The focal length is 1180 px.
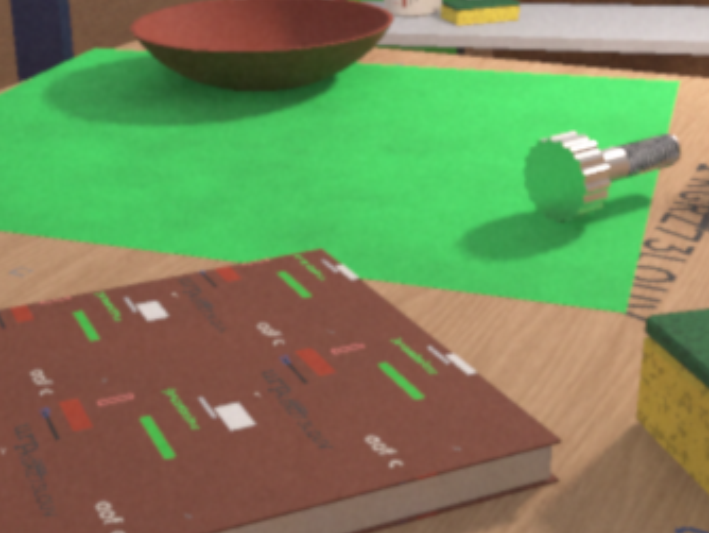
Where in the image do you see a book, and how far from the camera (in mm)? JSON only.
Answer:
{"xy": [73, 461], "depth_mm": 334}

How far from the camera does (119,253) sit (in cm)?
51.0

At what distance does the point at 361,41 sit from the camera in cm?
72.6

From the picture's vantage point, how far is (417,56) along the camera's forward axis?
32.87 inches

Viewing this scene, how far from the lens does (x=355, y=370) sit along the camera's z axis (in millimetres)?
387

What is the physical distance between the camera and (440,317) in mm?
456

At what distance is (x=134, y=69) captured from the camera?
0.812 m

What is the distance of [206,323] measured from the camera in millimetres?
416

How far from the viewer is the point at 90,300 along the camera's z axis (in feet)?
1.421
